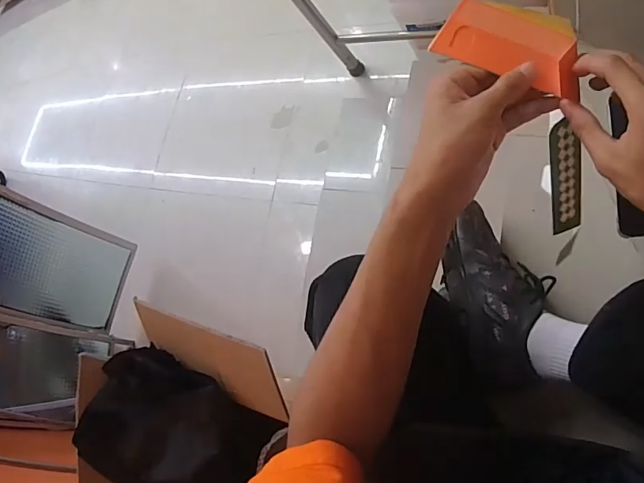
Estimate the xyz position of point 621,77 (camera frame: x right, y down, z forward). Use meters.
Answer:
(0.178, -0.100, 0.244)

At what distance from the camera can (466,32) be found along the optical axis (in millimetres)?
311

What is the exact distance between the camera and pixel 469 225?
22.85 inches

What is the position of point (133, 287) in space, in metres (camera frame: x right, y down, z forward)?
(-0.661, 0.167, 1.590)

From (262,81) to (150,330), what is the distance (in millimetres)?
1077

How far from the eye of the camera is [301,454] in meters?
0.340

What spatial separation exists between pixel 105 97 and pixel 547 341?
2.205 meters

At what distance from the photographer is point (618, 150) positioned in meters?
0.260

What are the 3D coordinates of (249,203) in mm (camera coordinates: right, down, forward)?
(-229, -110, 1517)

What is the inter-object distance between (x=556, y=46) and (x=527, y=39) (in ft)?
0.070

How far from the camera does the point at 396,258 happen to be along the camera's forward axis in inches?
12.73

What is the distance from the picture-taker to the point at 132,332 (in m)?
1.624

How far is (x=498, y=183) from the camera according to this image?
64.2cm

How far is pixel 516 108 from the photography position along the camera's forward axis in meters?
0.322

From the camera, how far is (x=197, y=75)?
1817 millimetres
